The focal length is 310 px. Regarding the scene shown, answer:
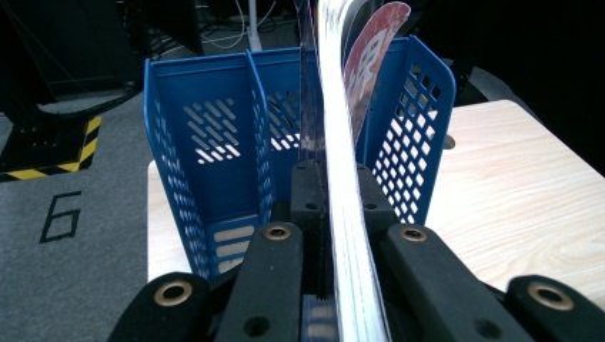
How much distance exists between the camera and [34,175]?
49.16 inches

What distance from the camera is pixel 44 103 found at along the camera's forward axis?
1423 millimetres

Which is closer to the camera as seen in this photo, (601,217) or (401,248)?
(401,248)

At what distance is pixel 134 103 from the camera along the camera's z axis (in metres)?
1.570

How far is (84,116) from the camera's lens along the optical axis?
146.4 cm

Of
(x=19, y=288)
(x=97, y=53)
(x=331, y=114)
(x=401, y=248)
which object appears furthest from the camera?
(x=97, y=53)

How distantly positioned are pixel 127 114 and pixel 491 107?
1.531 meters

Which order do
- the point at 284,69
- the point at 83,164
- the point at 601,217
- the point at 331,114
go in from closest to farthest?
the point at 331,114 < the point at 284,69 < the point at 601,217 < the point at 83,164

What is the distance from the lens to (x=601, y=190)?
1.832ft

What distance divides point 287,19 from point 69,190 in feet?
6.062

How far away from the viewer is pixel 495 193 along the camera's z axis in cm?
53.8

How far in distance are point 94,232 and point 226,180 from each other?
3.220 ft

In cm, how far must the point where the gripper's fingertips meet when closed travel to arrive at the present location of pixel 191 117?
24.0

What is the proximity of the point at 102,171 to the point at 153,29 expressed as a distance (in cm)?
120.8

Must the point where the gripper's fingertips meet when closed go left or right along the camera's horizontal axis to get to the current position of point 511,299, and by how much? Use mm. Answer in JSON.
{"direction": "right", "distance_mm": 30}

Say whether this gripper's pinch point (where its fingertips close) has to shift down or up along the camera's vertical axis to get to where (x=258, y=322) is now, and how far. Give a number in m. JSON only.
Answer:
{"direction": "down", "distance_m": 0.018}

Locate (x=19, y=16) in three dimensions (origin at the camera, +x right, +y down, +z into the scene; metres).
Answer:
(-1.174, -0.643, 1.280)

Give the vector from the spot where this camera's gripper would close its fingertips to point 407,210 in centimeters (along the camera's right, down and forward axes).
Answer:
(11.8, 4.0, 26.3)

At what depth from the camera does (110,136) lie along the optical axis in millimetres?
1414

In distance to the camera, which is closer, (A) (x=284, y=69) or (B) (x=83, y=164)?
(A) (x=284, y=69)

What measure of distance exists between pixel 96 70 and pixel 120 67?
11.2 cm

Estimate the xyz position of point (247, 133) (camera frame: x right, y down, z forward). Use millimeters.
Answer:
(-62, -43, 350)

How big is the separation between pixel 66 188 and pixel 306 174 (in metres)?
1.461

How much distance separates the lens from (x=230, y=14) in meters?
2.200

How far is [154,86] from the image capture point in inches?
10.30

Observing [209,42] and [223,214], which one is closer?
[223,214]

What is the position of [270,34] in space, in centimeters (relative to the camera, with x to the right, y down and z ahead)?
(-22.7, -96.6, 218.5)
